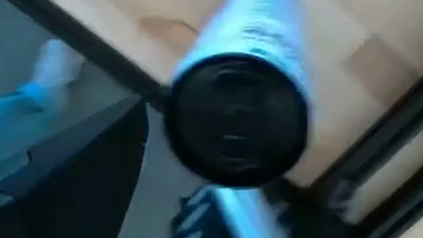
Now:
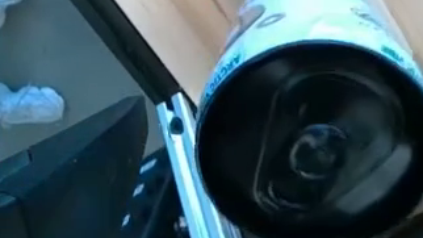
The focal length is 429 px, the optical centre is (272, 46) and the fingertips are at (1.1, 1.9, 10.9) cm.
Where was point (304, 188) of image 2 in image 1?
[236, 147]
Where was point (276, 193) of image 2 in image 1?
[222, 154]
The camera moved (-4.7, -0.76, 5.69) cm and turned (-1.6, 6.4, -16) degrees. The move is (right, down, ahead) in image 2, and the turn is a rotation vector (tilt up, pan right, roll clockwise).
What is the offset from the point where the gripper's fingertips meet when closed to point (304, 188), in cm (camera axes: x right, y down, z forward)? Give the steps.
Same point in image 1: (236, 147)
Lens distortion: small
Without the rotation = (236, 147) rotated by (1.6, -6.4, 16) degrees = (163, 116)
Parallax in x = 163 - 304 = -141 px
Pixels from centre = 163 - 272 = -109 px
Depth = (focal length · move right - pixels from centre · move ahead) / parallax = (429 · (-4.7) - (-109) · 5.69) / (-141) = (-2016.3 - (-620.21)) / (-141) = -1396.09 / (-141) = 9.9 cm
Right of the camera = (x - centre x) · depth / focal length = (304 - 272) · 9.9 / 429 = 0.7 cm
Down from the camera = (y - centre y) · depth / focal length = (188 - 46) · 9.9 / 429 = 3.3 cm
Offset = (right, down, depth) - fingertips = (0.7, 3.3, 9.9) - (1.1, 1.9, 10.9) = (-0.4, 1.4, -1.0) cm
Between the fingers? maybe
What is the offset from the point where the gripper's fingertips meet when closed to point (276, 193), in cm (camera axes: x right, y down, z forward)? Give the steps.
Same point in image 1: (222, 154)
Lens distortion: small
Without the rotation = (222, 154) rotated by (1.6, -6.4, 16) degrees = (147, 119)
Parallax in x = 147 - 276 = -129 px
Pixels from centre = 147 - 272 = -125 px
Depth = (focal length · move right - pixels from centre · move ahead) / parallax = (429 · (-4.7) - (-125) · 5.69) / (-129) = (-2016.3 - (-711.25)) / (-129) = -1305.05 / (-129) = 10.1 cm
Right of the camera = (x - centre x) · depth / focal length = (276 - 272) · 10.1 / 429 = 0.1 cm
Down from the camera = (y - centre y) · depth / focal length = (193 - 46) · 10.1 / 429 = 3.5 cm
Offset = (right, down, depth) - fingertips = (0.1, 3.5, 10.1) - (1.1, 1.9, 10.9) = (-1.0, 1.6, -0.8) cm
Between the fingers? maybe
